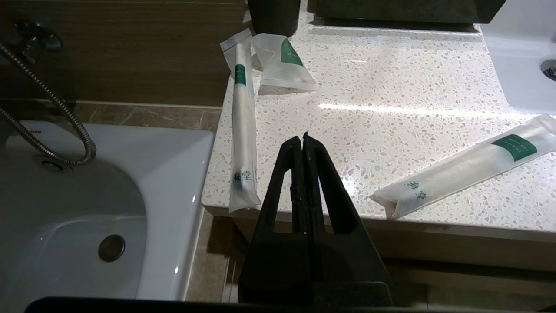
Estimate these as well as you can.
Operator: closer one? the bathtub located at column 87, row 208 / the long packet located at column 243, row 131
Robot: The long packet.
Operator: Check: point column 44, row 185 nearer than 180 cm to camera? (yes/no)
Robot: Yes.
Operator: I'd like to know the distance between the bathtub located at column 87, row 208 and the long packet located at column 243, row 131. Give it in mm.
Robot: 819 mm.
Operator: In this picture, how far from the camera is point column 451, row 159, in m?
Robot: 0.268 m.
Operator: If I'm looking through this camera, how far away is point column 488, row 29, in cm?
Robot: 52.0 cm.
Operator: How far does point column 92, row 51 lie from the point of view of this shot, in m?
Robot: 0.519 m.
